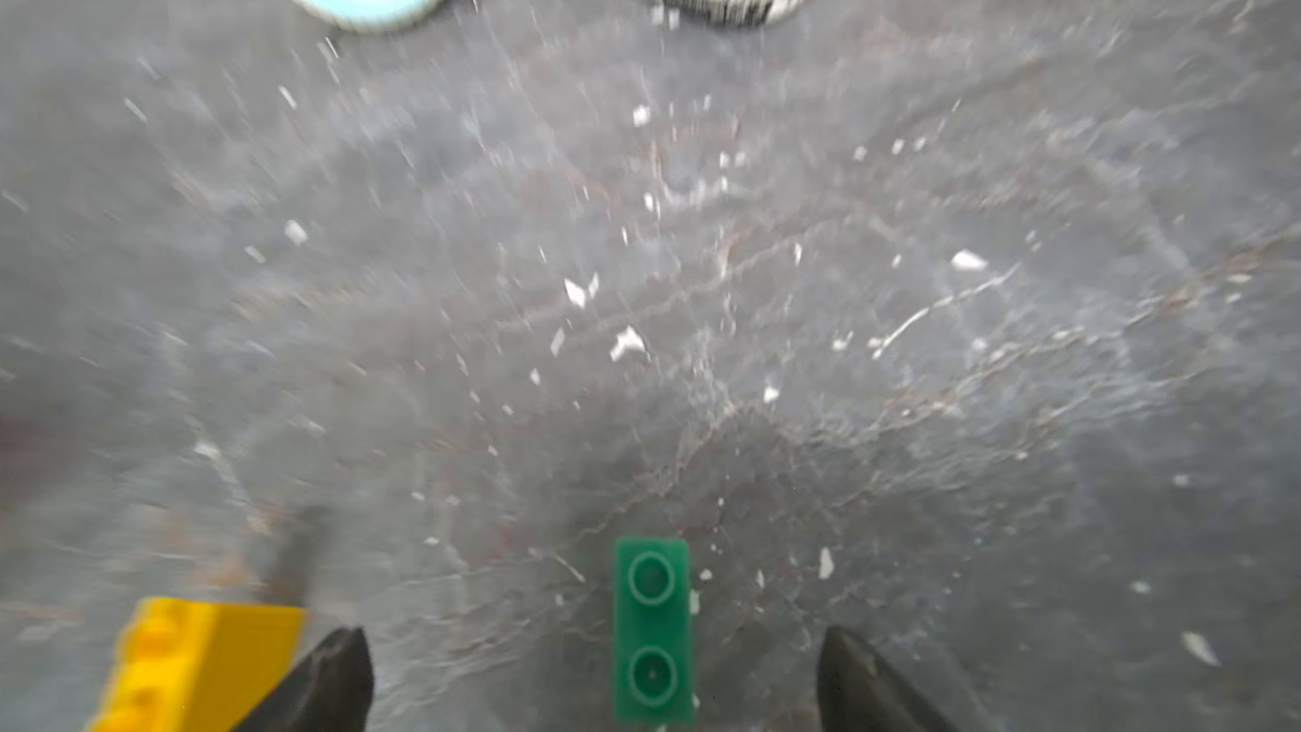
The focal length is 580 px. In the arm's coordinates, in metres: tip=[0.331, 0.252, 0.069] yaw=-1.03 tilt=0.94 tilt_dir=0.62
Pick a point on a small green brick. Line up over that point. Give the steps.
Small green brick: at (653, 631)
Going straight down, the gripper lands at: (617, 653)
Offset right in the image ≈ 0.007 m
Offset up in the image ≈ 0.003 m
Image right, in the arm's axes = (cos(yaw), sin(yaw)) = (cos(-1.03), sin(-1.03)) = (0.515, -0.857)
Image up, in the arm's axes = (-sin(yaw), cos(yaw)) = (0.857, 0.515)
Move = offset right × image right + offset up × image up = 0.007 × (0.515, -0.857) + 0.003 × (0.857, 0.515) = (0.006, -0.004) m
Target = tip + move = (0.331, 0.252) + (0.006, -0.004) = (0.337, 0.248) m
Length of the move = √(0.006² + (-0.004)²) = 0.007 m
Lined up already (within 0.02 m)? 0.007 < 0.02, so yes
